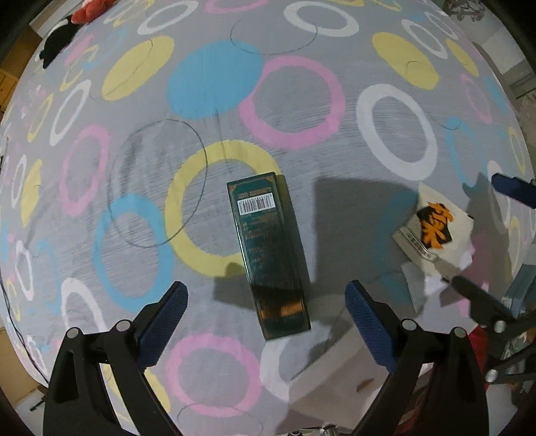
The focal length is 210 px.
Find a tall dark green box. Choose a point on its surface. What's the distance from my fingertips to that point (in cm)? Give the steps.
Where the fingertips would meet: at (265, 279), depth ≈ 13.1 cm
Tall dark green box: at (268, 253), depth ≈ 13.5 cm
Ahead = object depth - fingertip depth = 13.5 - 13.1 = 0.4 cm
Right of the fingertips ≈ 0.2 cm
Down from the fingertips ≈ -1.6 cm
Total distance = √(ahead² + right² + down²) = √(0.4² + 0.2² + (-1.6)²) = 1.7 cm
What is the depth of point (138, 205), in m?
0.15
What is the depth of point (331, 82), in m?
0.15
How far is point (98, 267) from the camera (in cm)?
15.0
